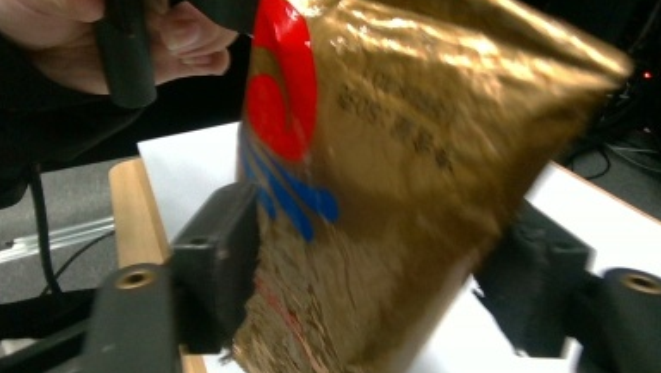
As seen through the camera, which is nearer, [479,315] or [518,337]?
[518,337]

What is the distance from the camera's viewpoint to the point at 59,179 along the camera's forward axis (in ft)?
4.820

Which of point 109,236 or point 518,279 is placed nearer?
point 518,279

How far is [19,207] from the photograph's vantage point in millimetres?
1340

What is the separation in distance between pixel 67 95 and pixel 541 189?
500 millimetres

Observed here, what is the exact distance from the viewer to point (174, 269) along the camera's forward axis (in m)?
0.079

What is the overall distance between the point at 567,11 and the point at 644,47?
0.653m

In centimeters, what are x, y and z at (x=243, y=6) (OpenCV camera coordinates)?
(-1.7, -3.6, 7.5)

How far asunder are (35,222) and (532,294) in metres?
1.608

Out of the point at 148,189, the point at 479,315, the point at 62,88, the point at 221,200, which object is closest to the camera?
the point at 221,200

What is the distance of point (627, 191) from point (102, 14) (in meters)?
1.906

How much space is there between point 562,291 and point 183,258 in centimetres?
8.4

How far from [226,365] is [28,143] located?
0.208 metres

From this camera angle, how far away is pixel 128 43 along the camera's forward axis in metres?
0.171

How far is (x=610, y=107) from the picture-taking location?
1601mm

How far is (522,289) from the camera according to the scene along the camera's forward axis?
0.289 ft

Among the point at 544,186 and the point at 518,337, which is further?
the point at 544,186

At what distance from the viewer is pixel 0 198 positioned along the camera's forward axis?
35.4 cm

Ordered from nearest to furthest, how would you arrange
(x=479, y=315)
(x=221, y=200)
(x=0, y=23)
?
1. (x=221, y=200)
2. (x=0, y=23)
3. (x=479, y=315)

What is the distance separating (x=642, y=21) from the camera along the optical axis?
5.273 feet

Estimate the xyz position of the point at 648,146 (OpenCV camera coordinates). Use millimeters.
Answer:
(1453, -181, 1732)

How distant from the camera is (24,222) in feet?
4.177

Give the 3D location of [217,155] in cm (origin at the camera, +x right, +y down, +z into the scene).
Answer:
(-15.8, -4.3, 52.0)
